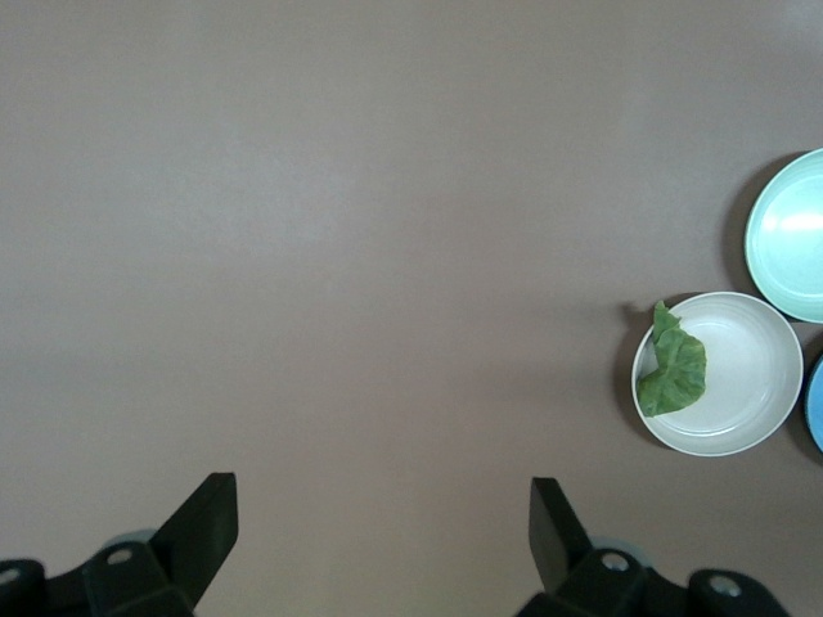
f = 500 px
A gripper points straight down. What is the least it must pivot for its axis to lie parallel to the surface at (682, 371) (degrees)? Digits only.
84
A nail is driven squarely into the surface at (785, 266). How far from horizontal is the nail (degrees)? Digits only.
86
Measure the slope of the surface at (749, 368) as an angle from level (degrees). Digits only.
4
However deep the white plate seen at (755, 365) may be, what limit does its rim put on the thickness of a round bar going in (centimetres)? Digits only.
17.8
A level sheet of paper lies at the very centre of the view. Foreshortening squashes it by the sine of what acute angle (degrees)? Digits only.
83
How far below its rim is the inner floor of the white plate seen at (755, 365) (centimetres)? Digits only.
1.8
